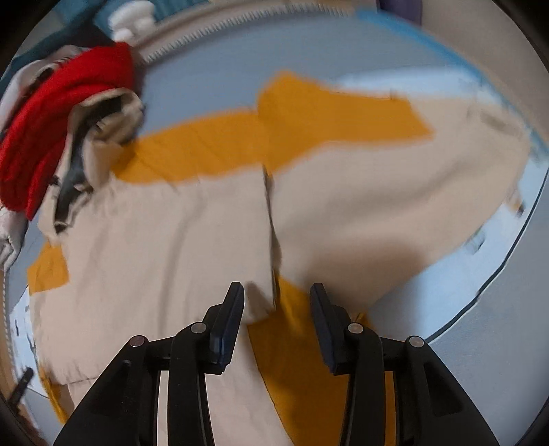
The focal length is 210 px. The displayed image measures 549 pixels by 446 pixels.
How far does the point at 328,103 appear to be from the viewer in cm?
17.2

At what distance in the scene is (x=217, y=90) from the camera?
0.29m

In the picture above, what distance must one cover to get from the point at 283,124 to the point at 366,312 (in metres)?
0.17

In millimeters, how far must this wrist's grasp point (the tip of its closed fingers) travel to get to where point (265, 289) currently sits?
18

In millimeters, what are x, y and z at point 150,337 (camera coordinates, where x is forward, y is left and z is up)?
(152, 115, -96)

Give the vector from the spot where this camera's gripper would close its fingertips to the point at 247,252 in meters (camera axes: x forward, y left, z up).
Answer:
(0.033, 0.022, 0.021)

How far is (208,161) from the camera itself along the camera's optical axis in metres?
0.21

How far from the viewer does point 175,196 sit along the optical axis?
0.659ft

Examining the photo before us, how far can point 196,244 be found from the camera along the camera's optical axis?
0.18 m

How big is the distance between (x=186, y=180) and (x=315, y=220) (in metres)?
0.14

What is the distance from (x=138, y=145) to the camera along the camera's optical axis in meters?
0.25

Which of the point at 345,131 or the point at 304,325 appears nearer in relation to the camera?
the point at 304,325

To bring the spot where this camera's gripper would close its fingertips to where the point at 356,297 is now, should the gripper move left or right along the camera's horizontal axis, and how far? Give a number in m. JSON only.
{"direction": "right", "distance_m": 0.053}

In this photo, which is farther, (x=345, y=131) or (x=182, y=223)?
(x=182, y=223)

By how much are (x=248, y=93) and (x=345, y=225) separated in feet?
0.83

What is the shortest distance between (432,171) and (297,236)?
0.454 ft

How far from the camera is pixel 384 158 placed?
14.9 cm

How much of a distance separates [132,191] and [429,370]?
1.005 ft

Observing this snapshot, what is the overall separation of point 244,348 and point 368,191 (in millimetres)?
146

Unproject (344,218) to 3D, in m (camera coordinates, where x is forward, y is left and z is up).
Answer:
(0.142, -0.049, 0.010)

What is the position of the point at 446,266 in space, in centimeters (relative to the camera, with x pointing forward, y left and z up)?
(13.7, -15.0, -2.9)

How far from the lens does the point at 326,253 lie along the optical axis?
0.14 meters

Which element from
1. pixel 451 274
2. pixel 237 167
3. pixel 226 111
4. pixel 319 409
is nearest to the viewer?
pixel 319 409

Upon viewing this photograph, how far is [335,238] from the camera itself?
14.2 centimetres

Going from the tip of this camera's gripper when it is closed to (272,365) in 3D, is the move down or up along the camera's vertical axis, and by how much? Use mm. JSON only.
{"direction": "down", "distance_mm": 59}

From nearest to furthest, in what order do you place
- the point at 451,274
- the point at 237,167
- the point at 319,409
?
the point at 319,409, the point at 451,274, the point at 237,167

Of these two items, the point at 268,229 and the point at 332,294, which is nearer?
the point at 332,294
